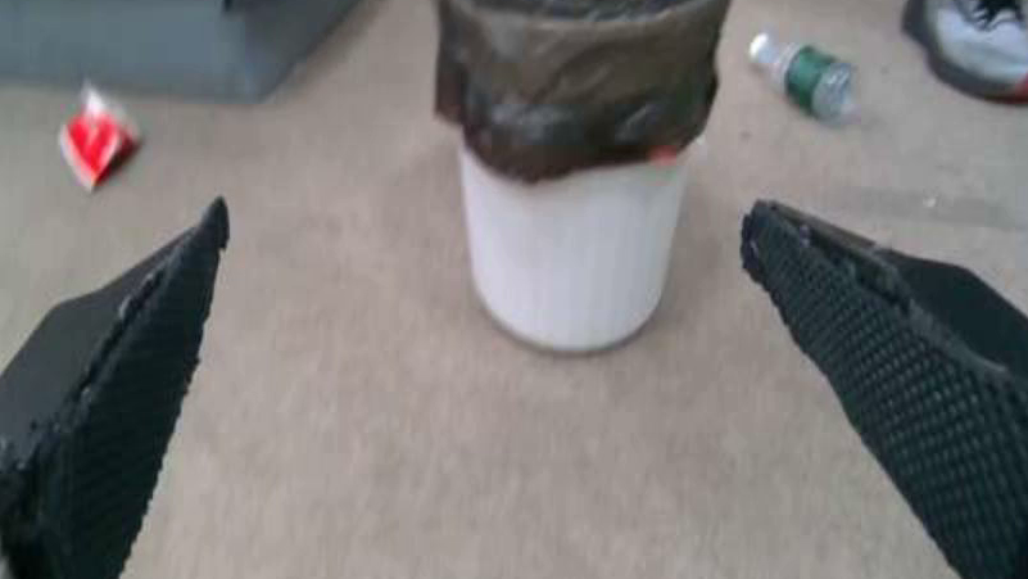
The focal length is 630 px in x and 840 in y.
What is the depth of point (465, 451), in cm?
53.2
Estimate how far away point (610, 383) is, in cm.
57.0
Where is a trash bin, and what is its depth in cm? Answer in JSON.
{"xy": [582, 14], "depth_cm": 44.9}
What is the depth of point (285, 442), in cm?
55.3
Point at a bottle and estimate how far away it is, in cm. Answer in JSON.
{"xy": [816, 82], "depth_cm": 85.2}
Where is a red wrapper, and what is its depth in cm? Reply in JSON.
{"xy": [98, 140], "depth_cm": 91.4}
